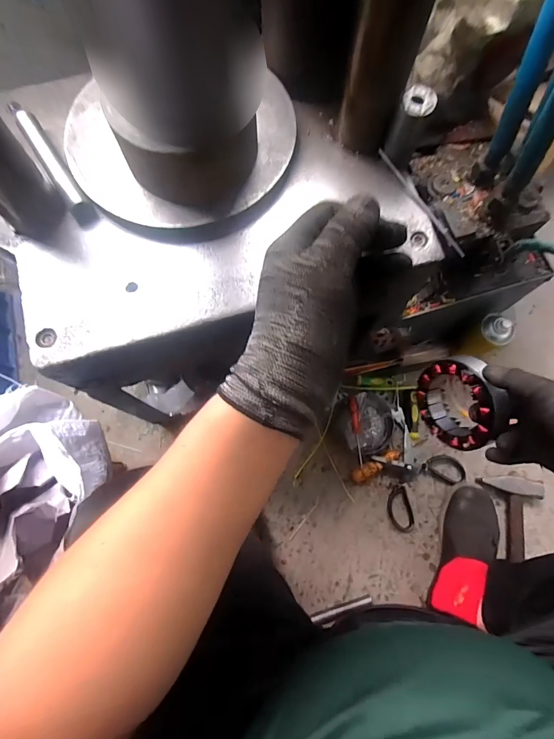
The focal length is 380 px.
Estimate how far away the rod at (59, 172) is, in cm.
43.5
